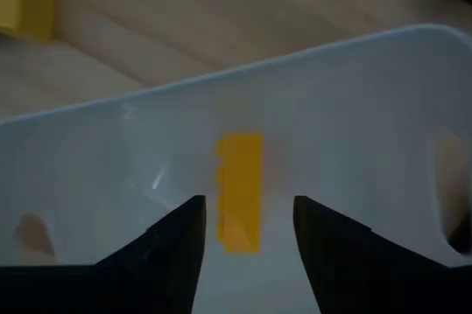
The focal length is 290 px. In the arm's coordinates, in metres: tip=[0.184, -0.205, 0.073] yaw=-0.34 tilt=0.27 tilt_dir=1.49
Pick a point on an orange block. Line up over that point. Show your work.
Orange block: at (240, 192)
Going straight down, the gripper lands at: (251, 186)
Gap right in the image ≈ -0.006 m
Gap up in the image ≈ -0.004 m
Image right, in the arm's axes = (cos(yaw), sin(yaw)) = (cos(-0.34), sin(-0.34)) = (0.943, -0.333)
Image up, in the arm's axes = (-sin(yaw), cos(yaw)) = (0.333, 0.943)
Move = gap right × image right + gap up × image up = -0.006 × (0.943, -0.333) + (-0.004) × (0.333, 0.943) = (-0.007, -0.002) m
New position = tip + move = (0.184, -0.205) + (-0.007, -0.002) = (0.177, -0.207) m
Distance to move = √((-0.007)² + (-0.002)²) = 0.007 m
Lined up before the move (within 0.02 m)? 0.007 < 0.02, so yes
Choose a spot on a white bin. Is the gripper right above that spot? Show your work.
White bin: at (362, 123)
Going straight down, the gripper lands at: (251, 186)
Gap right in the image ≈ 0.069 m
Gap up in the image ≈ 0.034 m
Image right, in the arm's axes = (cos(yaw), sin(yaw)) = (cos(-0.34), sin(-0.34)) = (0.943, -0.333)
Image up, in the arm's axes = (-sin(yaw), cos(yaw)) = (0.333, 0.943)
Move = gap right × image right + gap up × image up = 0.069 × (0.943, -0.333) + 0.034 × (0.333, 0.943) = (0.076, 0.009) m
New position = tip + move = (0.184, -0.205) + (0.076, 0.009) = (0.260, -0.196) m
Distance to move = √(0.076² + 0.009²) = 0.077 m
Lined up (within 0.02 m)? 0.077 ≥ 0.02, so no
